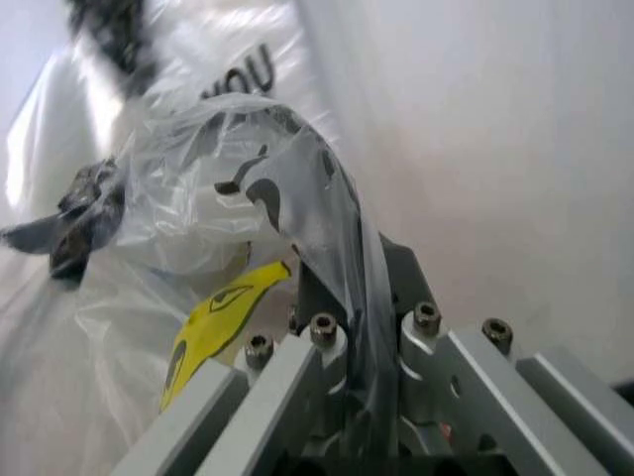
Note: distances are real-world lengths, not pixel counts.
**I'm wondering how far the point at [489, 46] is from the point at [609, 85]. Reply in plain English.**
About 11.5cm apart.

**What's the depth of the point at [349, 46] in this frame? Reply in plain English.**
I'd estimate 31.4cm.

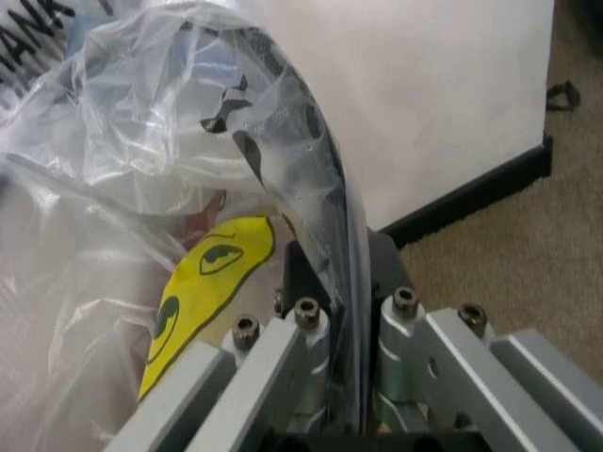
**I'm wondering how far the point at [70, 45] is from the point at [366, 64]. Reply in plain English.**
About 32.2cm apart.

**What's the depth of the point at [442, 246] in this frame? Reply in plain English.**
I'd estimate 51.9cm.

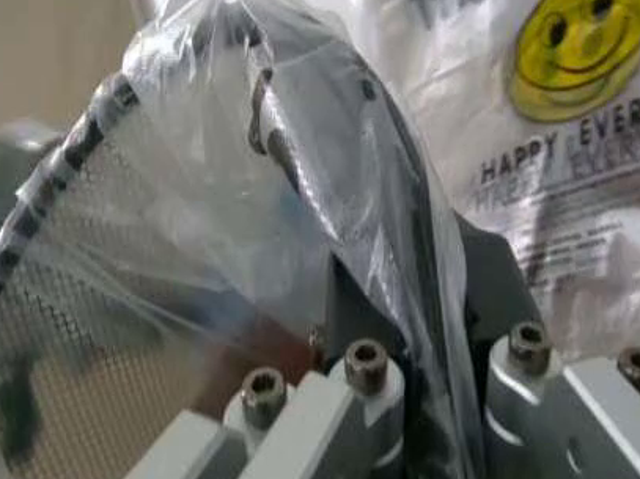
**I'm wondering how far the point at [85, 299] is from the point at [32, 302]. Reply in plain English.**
About 2.2cm apart.

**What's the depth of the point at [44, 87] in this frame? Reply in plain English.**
I'd estimate 207.0cm.

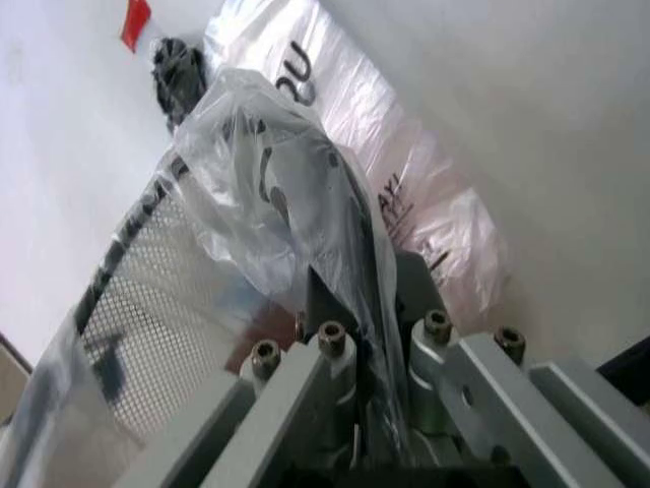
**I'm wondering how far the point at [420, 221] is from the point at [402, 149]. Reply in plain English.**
About 5.9cm apart.

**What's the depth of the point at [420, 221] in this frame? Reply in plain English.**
I'd estimate 34.4cm.

